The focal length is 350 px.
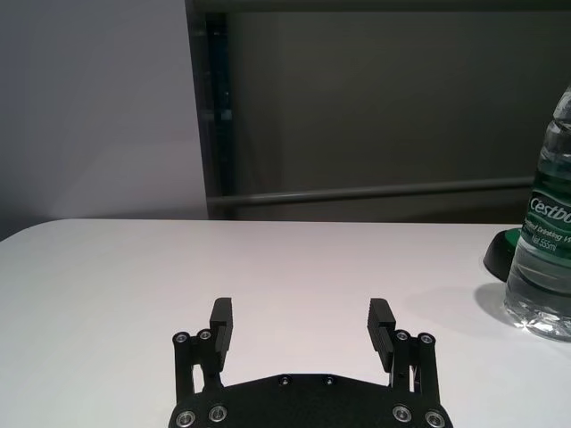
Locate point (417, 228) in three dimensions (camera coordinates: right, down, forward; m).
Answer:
(0.169, 0.019, 0.439)

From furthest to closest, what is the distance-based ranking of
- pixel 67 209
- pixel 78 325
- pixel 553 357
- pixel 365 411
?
pixel 67 209, pixel 78 325, pixel 553 357, pixel 365 411

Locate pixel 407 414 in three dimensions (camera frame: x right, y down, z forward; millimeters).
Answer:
(33, 54, 93)

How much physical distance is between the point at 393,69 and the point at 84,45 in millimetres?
658

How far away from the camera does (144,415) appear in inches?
8.02

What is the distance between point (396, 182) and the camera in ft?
3.05

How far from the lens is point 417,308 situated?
0.29 metres

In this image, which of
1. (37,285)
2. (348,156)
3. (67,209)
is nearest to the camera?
(37,285)

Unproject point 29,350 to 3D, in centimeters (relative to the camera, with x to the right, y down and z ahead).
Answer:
(-18.6, 10.1, 25.5)

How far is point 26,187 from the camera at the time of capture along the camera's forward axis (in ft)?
1.57

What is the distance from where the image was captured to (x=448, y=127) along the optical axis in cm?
88.0

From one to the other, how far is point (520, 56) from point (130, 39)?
2.850ft

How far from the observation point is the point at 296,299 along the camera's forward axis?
1.006 ft

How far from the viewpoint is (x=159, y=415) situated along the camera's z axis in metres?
0.20

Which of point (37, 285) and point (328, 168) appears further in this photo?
point (328, 168)

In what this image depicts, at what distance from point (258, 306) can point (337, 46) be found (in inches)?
27.30

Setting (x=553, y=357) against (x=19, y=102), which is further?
(x=19, y=102)

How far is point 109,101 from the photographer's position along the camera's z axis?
0.45m

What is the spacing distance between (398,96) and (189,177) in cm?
58.9

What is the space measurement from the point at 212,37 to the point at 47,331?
0.71 meters

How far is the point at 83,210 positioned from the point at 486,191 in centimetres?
96.1

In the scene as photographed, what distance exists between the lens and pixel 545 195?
0.23 meters

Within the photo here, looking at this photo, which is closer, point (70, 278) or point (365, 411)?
point (365, 411)
